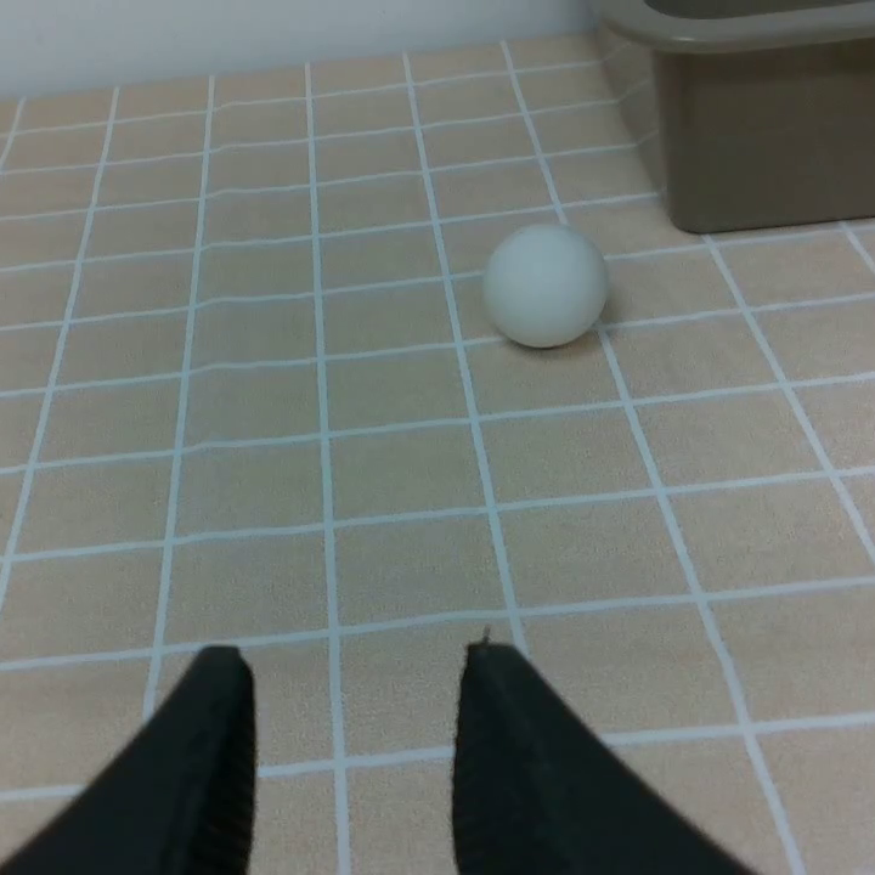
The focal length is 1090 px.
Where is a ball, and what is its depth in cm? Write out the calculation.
Location: (547, 275)
Opposite edges: (483, 286), (608, 286)
Apparent size = 608 - 483 = 125 px
Actual size ≈ 4.0 cm
Depth = focal length · actual size / apparent size = 1090 · 4.0 / 125 = 34.9 cm
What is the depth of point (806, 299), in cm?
37.7
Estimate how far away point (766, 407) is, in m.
0.341
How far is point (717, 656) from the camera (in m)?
0.278
